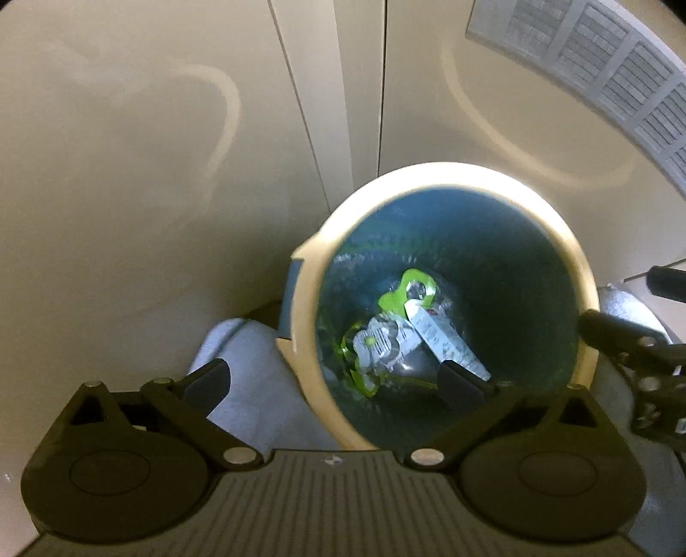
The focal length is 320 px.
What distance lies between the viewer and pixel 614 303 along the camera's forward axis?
0.266 metres

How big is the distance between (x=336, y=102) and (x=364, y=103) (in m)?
0.037

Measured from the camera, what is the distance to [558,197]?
27.6cm

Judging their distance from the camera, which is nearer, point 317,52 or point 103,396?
point 103,396

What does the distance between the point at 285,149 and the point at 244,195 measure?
0.060 m

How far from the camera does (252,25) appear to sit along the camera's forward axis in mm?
137

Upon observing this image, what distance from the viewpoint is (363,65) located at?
261mm

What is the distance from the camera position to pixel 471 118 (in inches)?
10.14

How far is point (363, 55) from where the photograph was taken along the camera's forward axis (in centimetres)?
24.8

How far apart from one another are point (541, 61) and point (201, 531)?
28.8 cm

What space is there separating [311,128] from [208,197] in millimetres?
140

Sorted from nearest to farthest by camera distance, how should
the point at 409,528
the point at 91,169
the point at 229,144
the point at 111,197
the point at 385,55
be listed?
the point at 409,528 < the point at 91,169 < the point at 111,197 < the point at 229,144 < the point at 385,55

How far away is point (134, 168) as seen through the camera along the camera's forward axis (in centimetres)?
13.0

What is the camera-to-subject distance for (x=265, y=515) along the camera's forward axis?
4.2 cm

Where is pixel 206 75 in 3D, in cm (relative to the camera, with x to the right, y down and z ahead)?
(-7.3, -11.7, 13.6)

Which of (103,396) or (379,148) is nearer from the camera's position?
(103,396)

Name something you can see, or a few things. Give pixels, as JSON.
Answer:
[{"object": "bin", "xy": [307, 309]}, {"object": "green-and-silver pouch", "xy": [386, 339]}, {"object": "pale grey cloth", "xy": [253, 377]}]

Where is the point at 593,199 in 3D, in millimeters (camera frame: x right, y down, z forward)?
(257, -89, 238)
